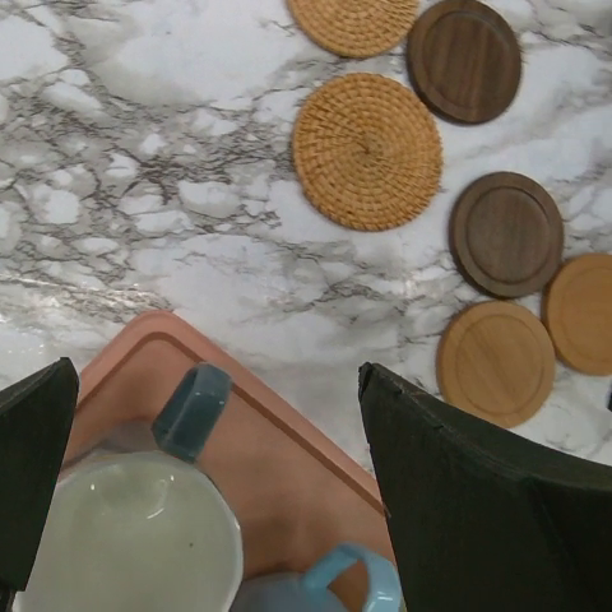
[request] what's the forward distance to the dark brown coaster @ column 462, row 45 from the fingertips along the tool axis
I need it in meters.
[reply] 0.287 m
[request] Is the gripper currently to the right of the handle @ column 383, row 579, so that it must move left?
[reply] nope
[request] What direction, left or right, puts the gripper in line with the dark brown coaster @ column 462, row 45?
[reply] right
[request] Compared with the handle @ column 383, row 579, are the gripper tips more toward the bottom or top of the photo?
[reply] top
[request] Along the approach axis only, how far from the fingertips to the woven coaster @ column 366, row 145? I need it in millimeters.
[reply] 217 mm
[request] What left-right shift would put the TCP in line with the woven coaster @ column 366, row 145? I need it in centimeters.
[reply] 9.2 cm right
